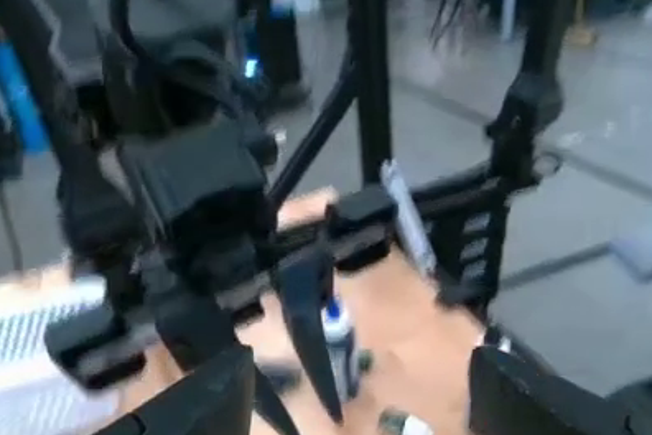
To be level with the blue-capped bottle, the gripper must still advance 33.3 cm.
